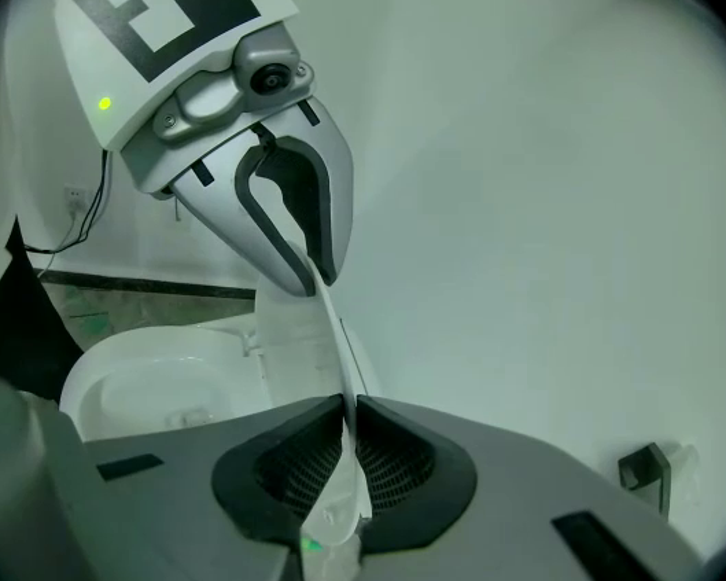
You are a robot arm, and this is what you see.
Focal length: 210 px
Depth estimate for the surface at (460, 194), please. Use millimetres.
Approx. 563 millimetres
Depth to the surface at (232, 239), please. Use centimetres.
Approx. 9.5 centimetres
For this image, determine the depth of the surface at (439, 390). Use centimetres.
Approx. 54.6 centimetres
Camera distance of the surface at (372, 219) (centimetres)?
Approx. 78.3 centimetres
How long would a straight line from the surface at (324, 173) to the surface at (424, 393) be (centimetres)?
Approx. 63.3 centimetres
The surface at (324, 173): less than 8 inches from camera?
Yep
